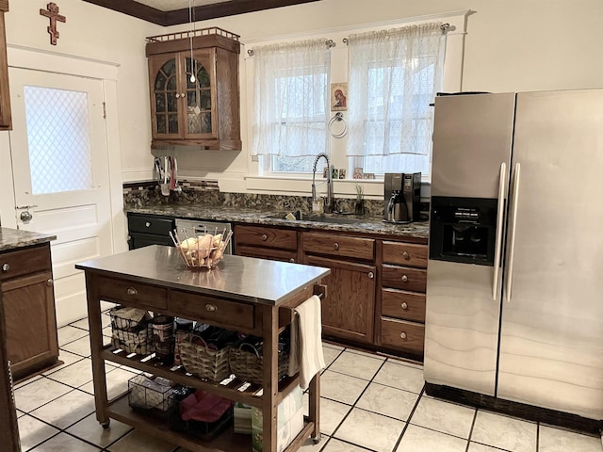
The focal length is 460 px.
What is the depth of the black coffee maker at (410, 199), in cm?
334.6
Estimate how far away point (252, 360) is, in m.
2.027
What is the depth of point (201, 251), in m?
2.166
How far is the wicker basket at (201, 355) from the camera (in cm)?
207.0
